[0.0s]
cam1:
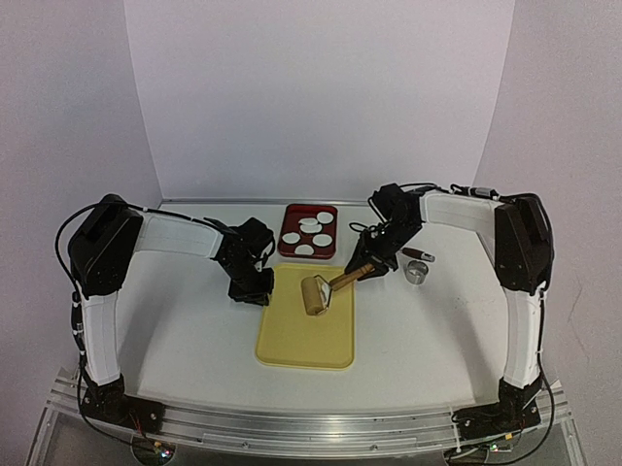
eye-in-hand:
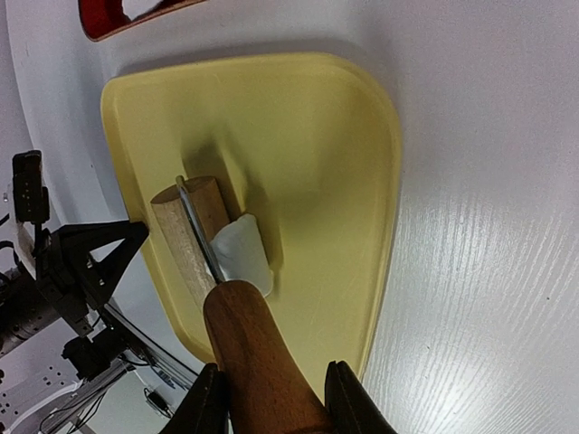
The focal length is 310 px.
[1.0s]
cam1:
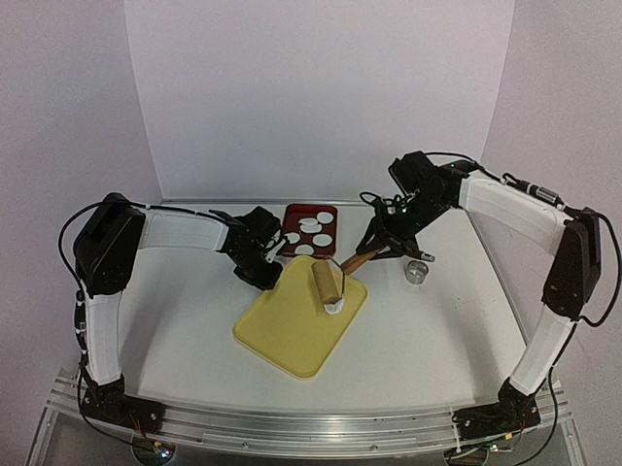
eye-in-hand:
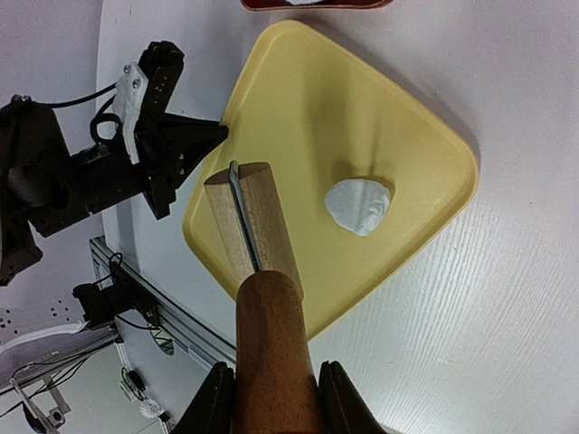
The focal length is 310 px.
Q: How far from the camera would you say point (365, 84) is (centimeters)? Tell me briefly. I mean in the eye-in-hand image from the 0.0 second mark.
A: The camera is 10.6 cm from point (365, 84).
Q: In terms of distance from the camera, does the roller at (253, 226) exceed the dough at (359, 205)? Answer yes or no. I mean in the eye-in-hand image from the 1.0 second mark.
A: no
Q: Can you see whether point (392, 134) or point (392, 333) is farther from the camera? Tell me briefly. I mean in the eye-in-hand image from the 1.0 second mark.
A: My answer is point (392, 333).
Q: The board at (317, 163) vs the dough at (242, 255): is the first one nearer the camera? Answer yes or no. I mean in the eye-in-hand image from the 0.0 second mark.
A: yes
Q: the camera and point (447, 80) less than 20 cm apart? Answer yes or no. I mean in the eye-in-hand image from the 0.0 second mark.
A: yes
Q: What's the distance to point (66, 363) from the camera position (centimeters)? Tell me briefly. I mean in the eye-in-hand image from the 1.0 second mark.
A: Depth: 65.4 cm.
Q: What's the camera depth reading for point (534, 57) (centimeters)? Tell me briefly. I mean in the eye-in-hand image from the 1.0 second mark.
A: Point (534, 57) sits about 15.1 cm away.
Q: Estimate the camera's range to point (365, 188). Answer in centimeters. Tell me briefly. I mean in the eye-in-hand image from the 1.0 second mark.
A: It's roughly 25.3 cm from the lens.
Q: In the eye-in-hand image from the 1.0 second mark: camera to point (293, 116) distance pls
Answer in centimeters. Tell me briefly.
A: The camera is 28.5 cm from point (293, 116).
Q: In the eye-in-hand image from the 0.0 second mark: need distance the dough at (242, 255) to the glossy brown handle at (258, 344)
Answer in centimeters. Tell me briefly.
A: I'd say 7.1 cm.
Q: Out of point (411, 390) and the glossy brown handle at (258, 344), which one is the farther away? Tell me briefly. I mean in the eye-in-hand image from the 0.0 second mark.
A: That's point (411, 390).
